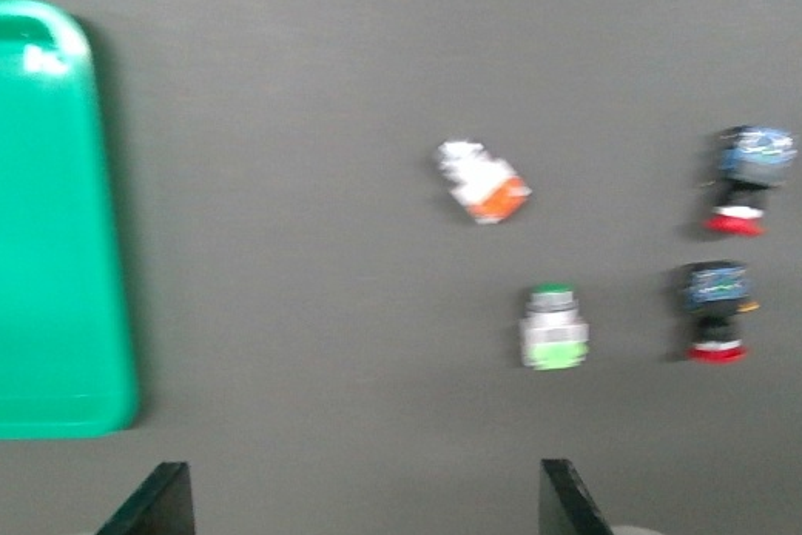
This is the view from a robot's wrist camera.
side-to-side offset of the green tray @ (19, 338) from fingertips
In inches, please. A rough figure will do. Say it as you would aloud.
=> Left by twelve inches
I need the approach-axis distance from the fingertips to the green tray. In inches, please. A rough figure will do. Say it as you would aloud.
=> Thirteen inches
